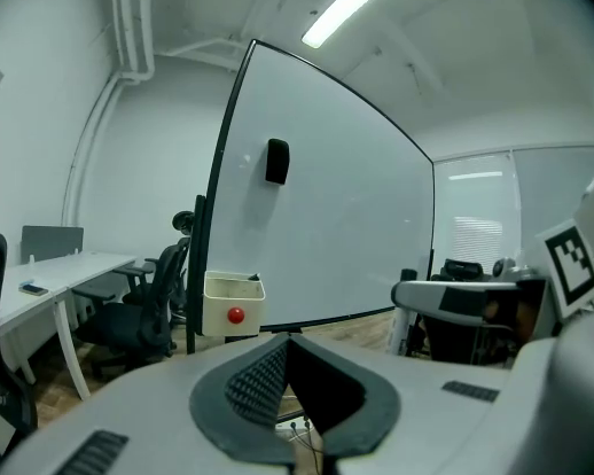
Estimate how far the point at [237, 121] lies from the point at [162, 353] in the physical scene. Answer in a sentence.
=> The vector from the point at [162, 353] to the point at [237, 121] has a length of 67.0 inches.
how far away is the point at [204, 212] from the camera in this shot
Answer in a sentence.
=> The camera sees the point at [204, 212] at a depth of 13.9 inches.
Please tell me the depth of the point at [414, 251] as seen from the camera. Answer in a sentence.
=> The z-distance from the camera to the point at [414, 251] is 31.4 inches.
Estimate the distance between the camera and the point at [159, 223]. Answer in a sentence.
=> Looking through the camera, the point at [159, 223] is about 61.4 inches away.
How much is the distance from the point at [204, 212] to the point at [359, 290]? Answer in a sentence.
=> The point at [204, 212] and the point at [359, 290] are 21.9 inches apart.
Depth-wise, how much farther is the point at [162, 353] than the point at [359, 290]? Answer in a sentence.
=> The offset in depth of the point at [162, 353] relative to the point at [359, 290] is 16.3 inches.
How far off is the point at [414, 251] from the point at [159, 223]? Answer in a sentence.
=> The actual distance between the point at [159, 223] and the point at [414, 251] is close to 87.6 inches.
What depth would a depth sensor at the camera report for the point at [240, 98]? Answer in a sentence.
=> Seen from the camera, the point at [240, 98] lies at a depth of 15.0 inches.
